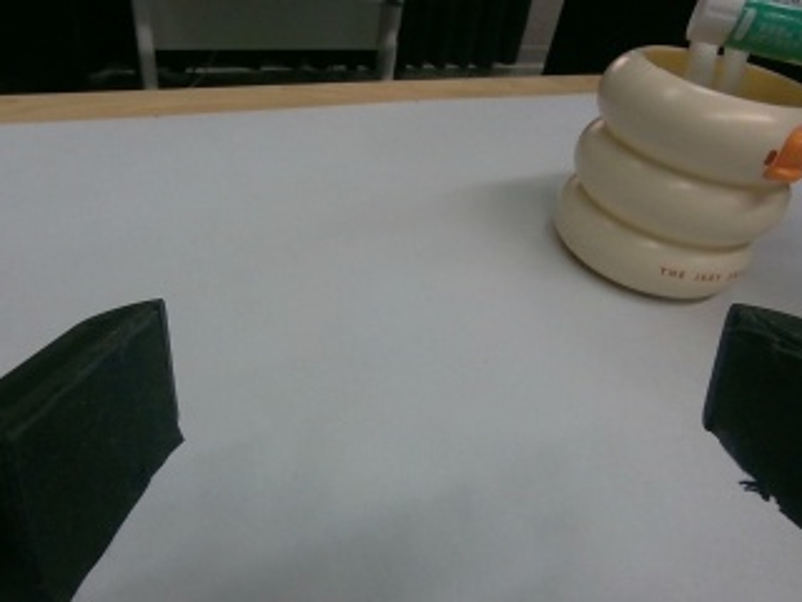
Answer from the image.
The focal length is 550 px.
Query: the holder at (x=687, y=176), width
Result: 9.2 cm
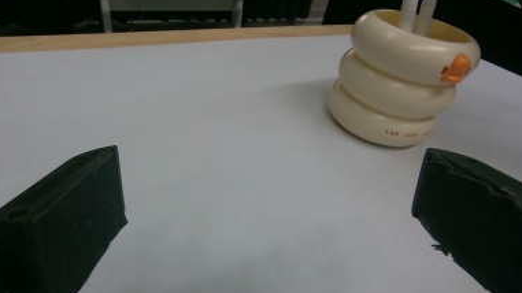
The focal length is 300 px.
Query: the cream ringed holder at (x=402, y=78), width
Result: 9.9 cm
